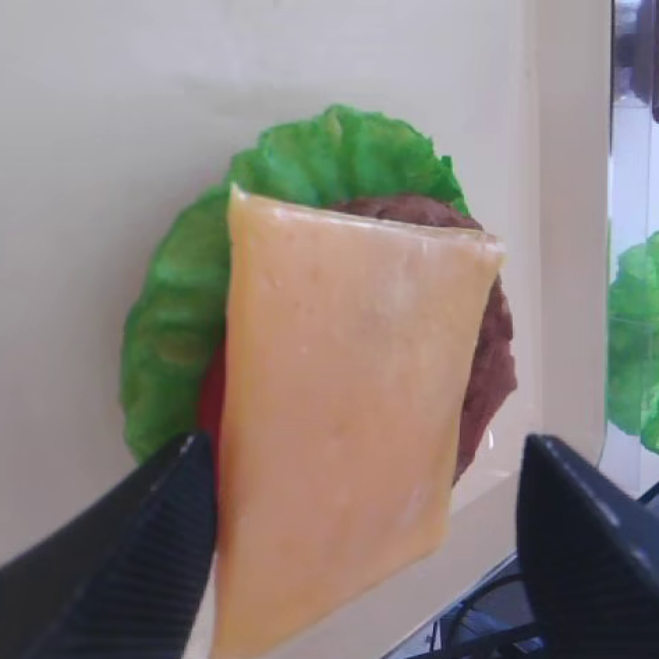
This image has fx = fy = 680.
Operator: In the gripper's frame, what is the left/right and up/down move toward the cheese at <342, 420>? Give it in centimetres. Return JSON. Positive means right and up.
Robot: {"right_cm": -0.5, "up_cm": 0.2}
Operator: Looking down the gripper's axis, how far ahead of the tips is the cheese at <342, 420>? Give it in centimetres. Return JSON.
Robot: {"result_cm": 1.2}
